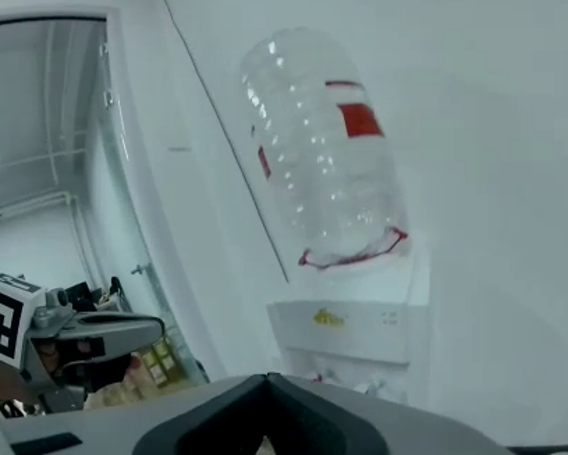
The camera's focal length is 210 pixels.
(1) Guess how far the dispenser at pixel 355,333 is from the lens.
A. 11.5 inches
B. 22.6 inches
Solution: A
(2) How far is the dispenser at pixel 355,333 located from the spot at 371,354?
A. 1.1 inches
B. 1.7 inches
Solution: B
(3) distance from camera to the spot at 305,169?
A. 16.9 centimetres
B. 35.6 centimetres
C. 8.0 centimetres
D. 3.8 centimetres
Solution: B
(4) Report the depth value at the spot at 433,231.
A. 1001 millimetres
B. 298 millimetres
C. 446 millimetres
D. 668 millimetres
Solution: C
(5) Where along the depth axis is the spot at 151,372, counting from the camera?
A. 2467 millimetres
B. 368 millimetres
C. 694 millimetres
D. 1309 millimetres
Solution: D
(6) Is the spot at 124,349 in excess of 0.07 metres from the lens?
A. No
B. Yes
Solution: B
